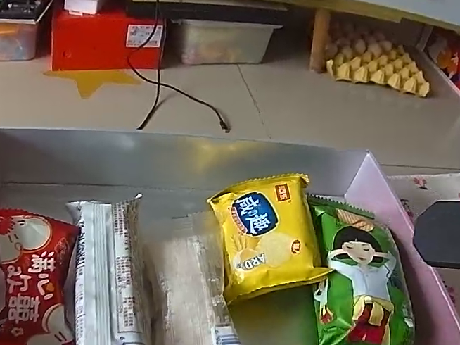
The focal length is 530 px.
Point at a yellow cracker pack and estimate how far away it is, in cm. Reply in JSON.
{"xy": [267, 237], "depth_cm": 28.9}
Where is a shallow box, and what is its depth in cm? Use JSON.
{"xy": [37, 170], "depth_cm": 30.1}
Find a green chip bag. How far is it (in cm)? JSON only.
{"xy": [365, 317], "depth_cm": 24.9}
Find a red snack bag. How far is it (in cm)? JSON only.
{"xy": [29, 332], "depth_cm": 23.2}
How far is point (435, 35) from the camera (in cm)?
135.2
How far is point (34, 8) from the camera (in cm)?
87.2
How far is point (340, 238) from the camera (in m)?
0.285
